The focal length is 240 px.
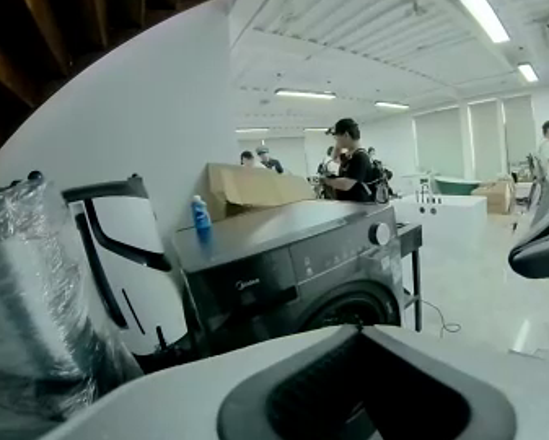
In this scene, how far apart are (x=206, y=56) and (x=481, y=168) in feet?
16.336

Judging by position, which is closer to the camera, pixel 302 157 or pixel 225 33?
pixel 225 33

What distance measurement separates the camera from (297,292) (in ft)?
1.798

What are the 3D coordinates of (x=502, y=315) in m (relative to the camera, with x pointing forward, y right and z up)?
(1.318, 1.713, -0.814)

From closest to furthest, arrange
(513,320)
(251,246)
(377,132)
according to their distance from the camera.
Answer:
(251,246) < (513,320) < (377,132)

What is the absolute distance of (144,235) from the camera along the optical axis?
1.244 m

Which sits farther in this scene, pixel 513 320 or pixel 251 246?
pixel 513 320

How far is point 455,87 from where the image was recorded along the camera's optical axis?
12.060 feet

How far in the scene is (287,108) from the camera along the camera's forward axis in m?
4.957

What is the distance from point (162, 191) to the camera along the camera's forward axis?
66.38 inches

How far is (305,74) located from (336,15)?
1708mm

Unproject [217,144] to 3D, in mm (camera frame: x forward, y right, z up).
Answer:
(1869, -442, 558)

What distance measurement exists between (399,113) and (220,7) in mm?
4326

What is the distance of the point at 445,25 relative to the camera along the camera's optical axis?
2.004 m

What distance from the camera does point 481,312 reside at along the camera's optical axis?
1464mm

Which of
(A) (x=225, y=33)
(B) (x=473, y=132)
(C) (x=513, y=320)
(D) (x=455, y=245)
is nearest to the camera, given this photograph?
(C) (x=513, y=320)

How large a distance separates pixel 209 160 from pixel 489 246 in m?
3.426

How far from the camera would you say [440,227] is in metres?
2.957

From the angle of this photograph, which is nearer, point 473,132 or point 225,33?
point 225,33

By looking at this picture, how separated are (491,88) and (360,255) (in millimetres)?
5404

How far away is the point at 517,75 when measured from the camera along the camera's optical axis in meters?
2.573

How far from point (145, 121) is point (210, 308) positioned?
5.053 ft

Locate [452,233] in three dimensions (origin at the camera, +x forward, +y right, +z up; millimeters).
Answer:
(2797, 2415, -225)
